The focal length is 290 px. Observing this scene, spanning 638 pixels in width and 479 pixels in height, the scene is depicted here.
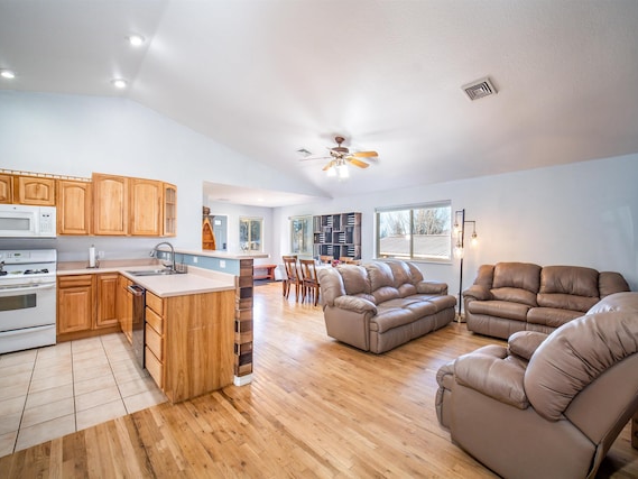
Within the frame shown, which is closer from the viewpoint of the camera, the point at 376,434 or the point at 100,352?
the point at 376,434

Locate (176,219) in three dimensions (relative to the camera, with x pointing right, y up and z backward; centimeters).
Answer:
(-248, 35, -504)

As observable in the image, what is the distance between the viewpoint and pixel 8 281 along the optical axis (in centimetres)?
326

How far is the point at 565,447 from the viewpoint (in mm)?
1384

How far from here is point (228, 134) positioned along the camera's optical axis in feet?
16.8

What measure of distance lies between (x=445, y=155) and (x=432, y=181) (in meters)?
1.04

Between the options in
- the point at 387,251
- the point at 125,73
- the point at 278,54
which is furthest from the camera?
the point at 387,251

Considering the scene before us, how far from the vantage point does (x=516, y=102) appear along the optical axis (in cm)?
320

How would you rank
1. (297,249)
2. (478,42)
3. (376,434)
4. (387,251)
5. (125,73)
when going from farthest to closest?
(297,249) → (387,251) → (125,73) → (478,42) → (376,434)

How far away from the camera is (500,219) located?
4.97 m

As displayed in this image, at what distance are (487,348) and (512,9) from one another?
256cm

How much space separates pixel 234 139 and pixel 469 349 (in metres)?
4.98

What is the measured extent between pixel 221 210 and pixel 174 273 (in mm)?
5367

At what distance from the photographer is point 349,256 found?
734 cm

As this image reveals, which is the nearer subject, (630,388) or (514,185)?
(630,388)

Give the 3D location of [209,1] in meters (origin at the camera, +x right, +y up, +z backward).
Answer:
(-0.97, 2.10, -2.55)

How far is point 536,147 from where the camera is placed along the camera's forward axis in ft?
13.3

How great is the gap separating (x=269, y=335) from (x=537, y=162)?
4801 millimetres

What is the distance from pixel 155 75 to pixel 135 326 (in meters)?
3.19

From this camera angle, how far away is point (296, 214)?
900 centimetres

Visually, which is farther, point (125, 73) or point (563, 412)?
point (125, 73)

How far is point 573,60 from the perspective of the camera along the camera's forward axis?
101 inches

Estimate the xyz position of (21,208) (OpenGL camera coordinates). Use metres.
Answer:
(-3.63, 0.38, -3.55)
